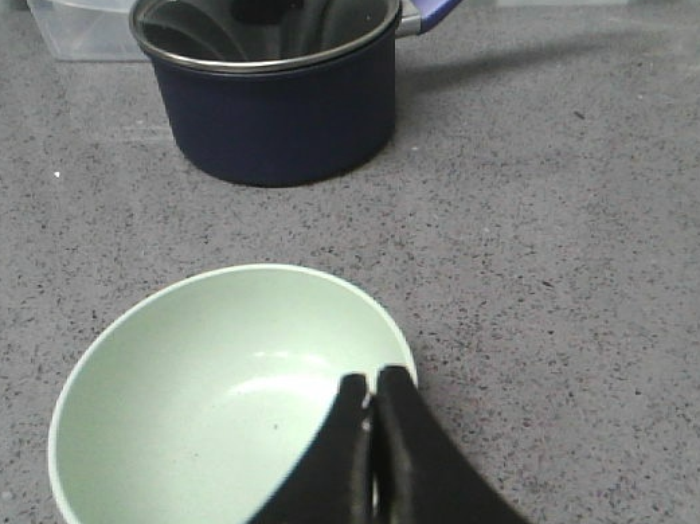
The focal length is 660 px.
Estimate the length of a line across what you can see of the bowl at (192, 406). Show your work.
Actual size ≈ 13.4 cm
Edges: (66, 520), (344, 280)
Size in the image = √((344 - 66)² + (520 - 280)²) = 367 px
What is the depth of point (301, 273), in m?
0.29
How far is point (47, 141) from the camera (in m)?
0.47
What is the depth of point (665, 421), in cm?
29.5
